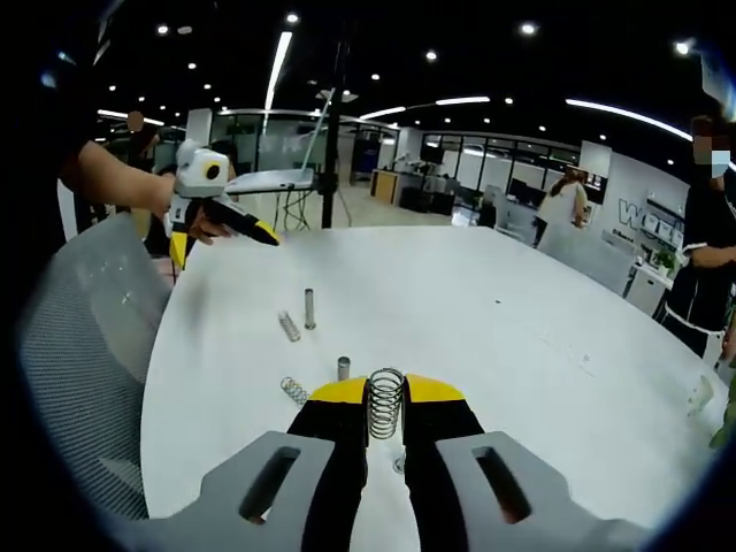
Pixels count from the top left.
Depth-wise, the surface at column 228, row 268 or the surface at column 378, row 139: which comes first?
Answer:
The surface at column 228, row 268
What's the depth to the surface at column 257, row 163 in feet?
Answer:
15.7 ft
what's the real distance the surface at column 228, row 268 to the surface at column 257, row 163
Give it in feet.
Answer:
18.4 ft
